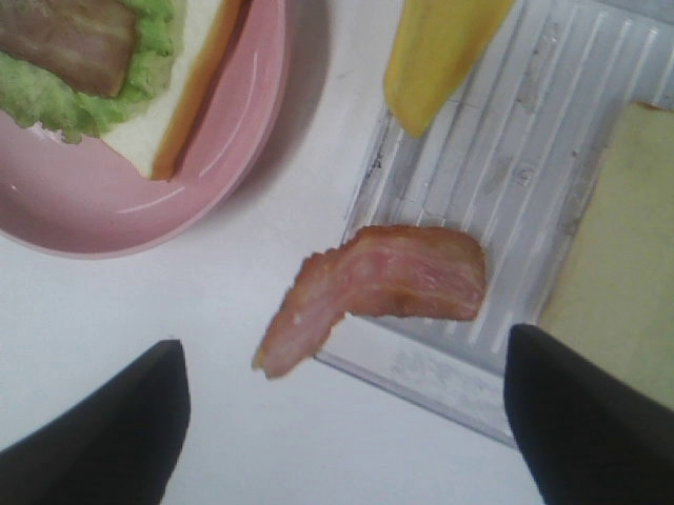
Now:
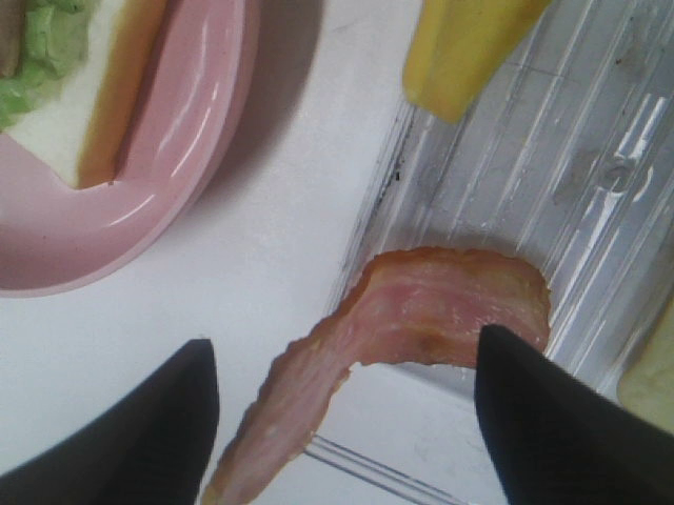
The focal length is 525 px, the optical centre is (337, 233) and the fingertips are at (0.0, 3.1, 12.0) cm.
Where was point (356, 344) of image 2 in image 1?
[349, 293]
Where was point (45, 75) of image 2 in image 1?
[141, 96]
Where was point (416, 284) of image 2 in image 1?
[392, 253]
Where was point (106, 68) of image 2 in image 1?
[182, 94]
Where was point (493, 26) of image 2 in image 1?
[438, 71]
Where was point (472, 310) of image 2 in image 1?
[432, 273]
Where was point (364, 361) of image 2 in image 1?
[354, 311]
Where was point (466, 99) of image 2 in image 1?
[424, 122]
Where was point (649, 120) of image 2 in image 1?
[543, 138]
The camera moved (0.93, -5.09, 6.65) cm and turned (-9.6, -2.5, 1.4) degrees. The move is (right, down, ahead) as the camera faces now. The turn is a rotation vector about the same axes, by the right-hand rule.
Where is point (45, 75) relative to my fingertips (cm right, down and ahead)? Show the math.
In image 1: (141, 96)
Lens distortion: small
Corrected for the turn = (141, 96) rotated by (9.6, 2.5, -1.4) degrees = (151, 5)
Parallax in x = 151 - 45 = 106 px
Pixels from centre = 151 - 337 = -186 px
Depth = (focal length * move right - pixels from centre * move ahead) / parallax = (525 * 0.93 - (-186) * 6.65) / 106 = (488.25 - (-1236.9)) / 106 = 1725.15 / 106 = 16.3 cm
Right of the camera ~ -8.9 cm
Down from the camera ~ -4.9 cm
From the fingertips = (right, down, depth) - fingertips = (-8.9, -4.9, 16.3) - (0.0, 3.1, 12.0) = (-8.9, -8.0, 4.3) cm
If I closed now, would that point be between the fingertips? no
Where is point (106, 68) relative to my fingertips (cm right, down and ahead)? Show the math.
In image 1: (182, 94)
Lens distortion: small
Corrected for the turn = (182, 94) rotated by (9.6, 2.5, -1.4) degrees = (193, 1)
Parallax in x = 193 - 106 = 87 px
Pixels from centre = 193 - 337 = -144 px
Depth = (focal length * move right - pixels from centre * move ahead) / parallax = (525 * 0.93 - (-144) * 6.65) / 87 = (488.25 - (-957.6)) / 87 = 1445.85 / 87 = 16.6 cm
Right of the camera ~ -7.2 cm
Down from the camera ~ -5.2 cm
From the fingertips = (right, down, depth) - fingertips = (-7.2, -5.2, 16.6) - (0.0, 3.1, 12.0) = (-7.2, -8.3, 4.6) cm
If I closed now, would that point be between the fingertips? no
